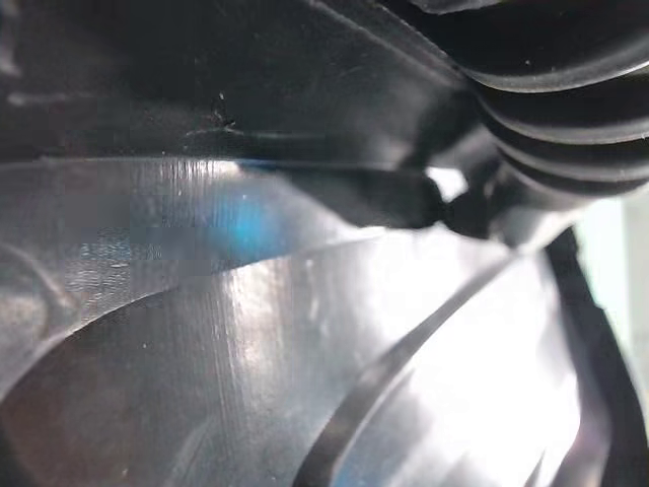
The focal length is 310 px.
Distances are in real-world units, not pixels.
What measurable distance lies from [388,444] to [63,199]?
13.3 cm

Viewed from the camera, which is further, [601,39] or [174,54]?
[174,54]

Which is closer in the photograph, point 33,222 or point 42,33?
point 42,33

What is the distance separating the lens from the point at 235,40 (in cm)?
6.4

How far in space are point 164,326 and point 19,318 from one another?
0.104ft

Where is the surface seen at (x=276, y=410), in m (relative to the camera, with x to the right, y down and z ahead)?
(-0.019, 0.052, 0.100)

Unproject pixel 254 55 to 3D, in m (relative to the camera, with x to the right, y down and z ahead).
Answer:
(-0.018, -0.044, 0.069)

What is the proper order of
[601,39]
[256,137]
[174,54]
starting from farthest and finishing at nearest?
[256,137], [174,54], [601,39]

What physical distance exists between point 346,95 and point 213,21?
0.036 metres

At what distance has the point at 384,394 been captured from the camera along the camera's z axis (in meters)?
0.118

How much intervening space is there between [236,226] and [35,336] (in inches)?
2.21

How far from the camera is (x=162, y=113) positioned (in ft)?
0.267

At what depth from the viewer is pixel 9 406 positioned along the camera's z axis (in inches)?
2.79

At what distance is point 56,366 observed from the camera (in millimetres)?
77

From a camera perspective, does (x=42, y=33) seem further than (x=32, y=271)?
No

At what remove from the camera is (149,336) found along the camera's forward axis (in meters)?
0.088

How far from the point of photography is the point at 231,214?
9.5 centimetres

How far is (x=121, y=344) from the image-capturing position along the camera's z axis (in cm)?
8.5

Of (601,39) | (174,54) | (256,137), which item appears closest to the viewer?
(601,39)

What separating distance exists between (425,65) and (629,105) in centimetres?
4.4

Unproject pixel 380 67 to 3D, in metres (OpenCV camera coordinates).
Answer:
(0.011, -0.045, 0.076)

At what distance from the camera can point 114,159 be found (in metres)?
0.087

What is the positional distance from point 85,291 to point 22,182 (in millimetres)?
31
